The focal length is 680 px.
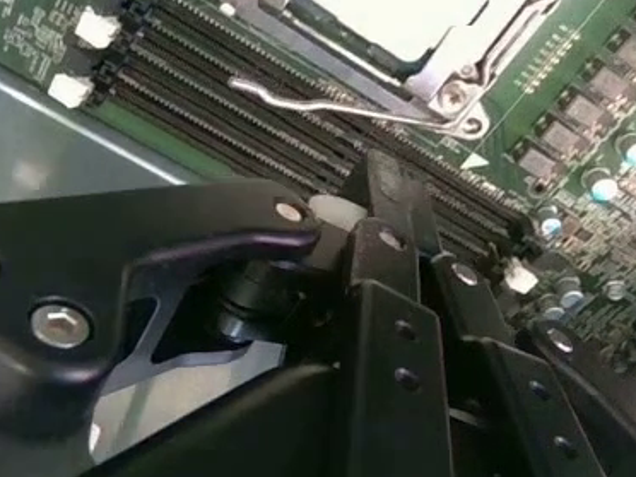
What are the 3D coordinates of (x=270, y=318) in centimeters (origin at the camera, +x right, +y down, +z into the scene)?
(-0.8, 1.3, 11.2)

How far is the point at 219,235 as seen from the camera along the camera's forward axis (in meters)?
0.099

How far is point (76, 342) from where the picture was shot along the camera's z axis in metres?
0.070

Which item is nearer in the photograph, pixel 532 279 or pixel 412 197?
pixel 412 197

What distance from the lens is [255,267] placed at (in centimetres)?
10.7

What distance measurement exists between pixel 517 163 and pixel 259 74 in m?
0.084

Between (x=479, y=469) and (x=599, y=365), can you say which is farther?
(x=599, y=365)

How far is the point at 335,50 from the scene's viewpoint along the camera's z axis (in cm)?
19.3

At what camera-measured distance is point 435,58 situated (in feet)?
0.622

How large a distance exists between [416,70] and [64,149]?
0.108 m

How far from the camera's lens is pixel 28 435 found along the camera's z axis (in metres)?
0.070

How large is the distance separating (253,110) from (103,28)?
5.0 centimetres

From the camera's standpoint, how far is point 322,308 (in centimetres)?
11.5

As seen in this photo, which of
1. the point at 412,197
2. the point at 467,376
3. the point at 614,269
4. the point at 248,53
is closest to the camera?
the point at 467,376

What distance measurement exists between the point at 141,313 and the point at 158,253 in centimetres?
1.0

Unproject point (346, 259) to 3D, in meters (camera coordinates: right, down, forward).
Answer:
(0.005, 0.003, 0.116)

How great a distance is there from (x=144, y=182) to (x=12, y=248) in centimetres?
13.8

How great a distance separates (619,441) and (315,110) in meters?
0.136

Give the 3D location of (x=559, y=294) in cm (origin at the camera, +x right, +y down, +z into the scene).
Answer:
(8.7, 2.0, 23.9)

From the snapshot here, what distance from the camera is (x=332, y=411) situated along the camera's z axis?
0.265 feet

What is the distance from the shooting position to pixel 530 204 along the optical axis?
223 millimetres

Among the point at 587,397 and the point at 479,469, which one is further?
the point at 587,397

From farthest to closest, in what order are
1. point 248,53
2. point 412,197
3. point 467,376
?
point 248,53, point 412,197, point 467,376
